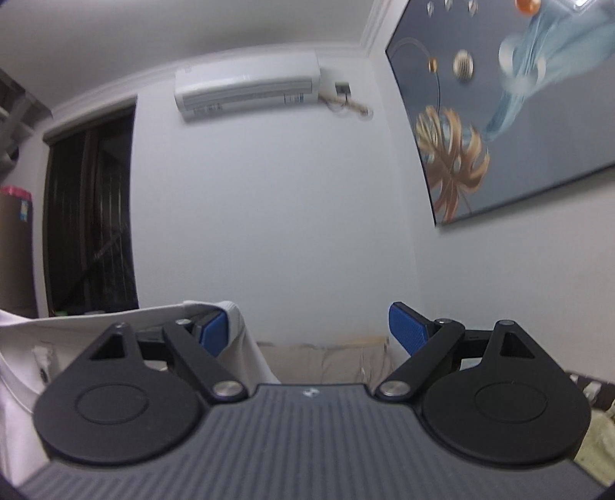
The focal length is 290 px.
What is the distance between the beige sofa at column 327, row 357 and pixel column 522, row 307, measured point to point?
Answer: Around 85 cm.
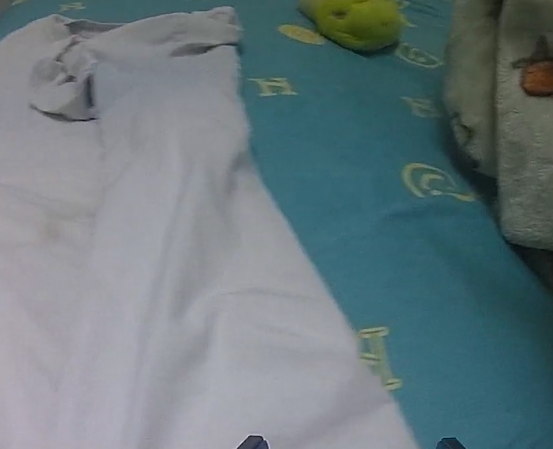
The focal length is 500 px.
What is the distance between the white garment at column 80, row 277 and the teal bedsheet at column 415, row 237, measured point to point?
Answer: Around 23 cm.
